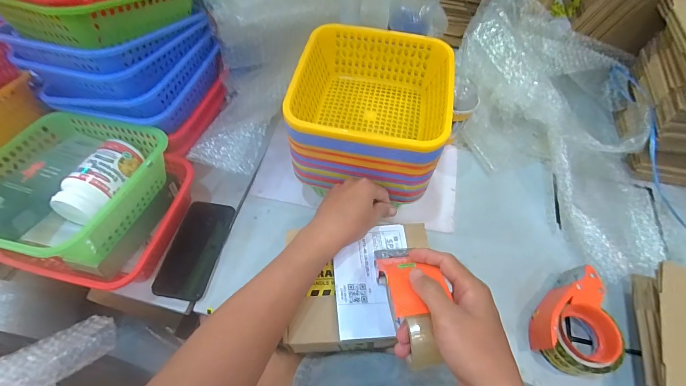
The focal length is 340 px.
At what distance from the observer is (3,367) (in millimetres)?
433

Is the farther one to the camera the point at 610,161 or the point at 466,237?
the point at 610,161

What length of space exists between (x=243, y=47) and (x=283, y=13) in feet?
0.271

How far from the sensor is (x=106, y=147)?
509 mm

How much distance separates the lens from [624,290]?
1.748 feet

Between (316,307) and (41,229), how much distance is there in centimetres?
42.1

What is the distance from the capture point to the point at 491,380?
264 mm

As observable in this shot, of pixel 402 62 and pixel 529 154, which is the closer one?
pixel 402 62

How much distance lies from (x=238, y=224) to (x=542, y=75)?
2.164ft

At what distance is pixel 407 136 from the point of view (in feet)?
1.731

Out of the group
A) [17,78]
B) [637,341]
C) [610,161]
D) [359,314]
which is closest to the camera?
[359,314]

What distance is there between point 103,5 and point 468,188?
0.625 meters

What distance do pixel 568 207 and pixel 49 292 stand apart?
1332 mm

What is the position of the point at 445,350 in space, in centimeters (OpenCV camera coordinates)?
(8.6, 13.1, 27.8)

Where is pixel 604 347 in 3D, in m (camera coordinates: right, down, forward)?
(0.374, 0.221, 0.472)

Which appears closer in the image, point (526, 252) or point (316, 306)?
point (316, 306)

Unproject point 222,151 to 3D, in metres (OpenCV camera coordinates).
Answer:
(-0.188, -0.064, 0.531)

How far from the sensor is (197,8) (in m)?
0.569

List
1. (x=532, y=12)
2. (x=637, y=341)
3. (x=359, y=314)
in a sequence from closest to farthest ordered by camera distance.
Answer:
(x=359, y=314) → (x=637, y=341) → (x=532, y=12)

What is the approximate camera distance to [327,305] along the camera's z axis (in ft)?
1.395

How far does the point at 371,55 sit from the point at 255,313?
0.438m

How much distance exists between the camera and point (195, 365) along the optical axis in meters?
0.297

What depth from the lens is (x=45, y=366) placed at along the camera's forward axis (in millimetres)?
453
